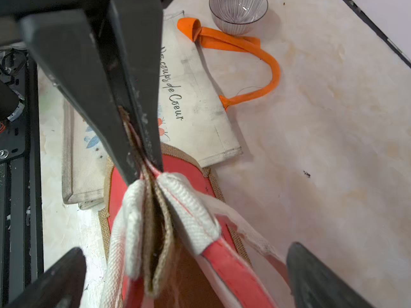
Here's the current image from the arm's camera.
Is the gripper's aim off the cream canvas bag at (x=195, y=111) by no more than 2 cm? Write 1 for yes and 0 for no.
0
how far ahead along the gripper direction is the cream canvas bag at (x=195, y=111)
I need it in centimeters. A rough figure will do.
29 cm
